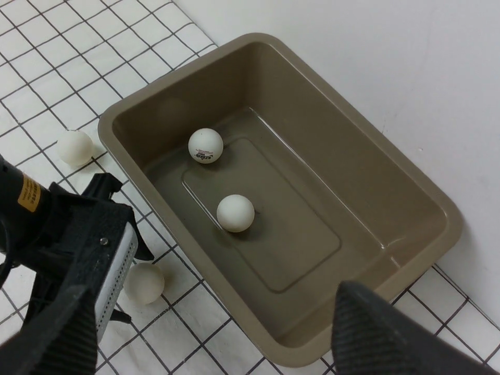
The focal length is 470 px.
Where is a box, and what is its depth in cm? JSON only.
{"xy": [107, 125], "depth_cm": 47.1}
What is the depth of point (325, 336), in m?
0.38
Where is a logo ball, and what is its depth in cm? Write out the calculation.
Pixel: (204, 145)
Edge pixels: (189, 154), (221, 138)
Size in pixels = √((221 - 189)² + (154 - 138)²) = 36 px
True size ≈ 4.0 cm
Depth = focal length · true size / size in pixels = 470 · 4.0 / 36 = 52.2 cm
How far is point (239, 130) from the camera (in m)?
0.58
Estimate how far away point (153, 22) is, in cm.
67.8
